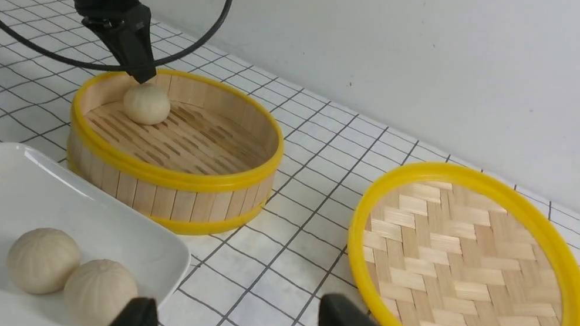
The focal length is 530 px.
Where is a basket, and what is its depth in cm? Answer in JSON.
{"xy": [188, 151], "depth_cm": 57.4}
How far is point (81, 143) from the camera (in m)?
0.502
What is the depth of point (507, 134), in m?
0.729
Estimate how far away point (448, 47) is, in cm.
72.1
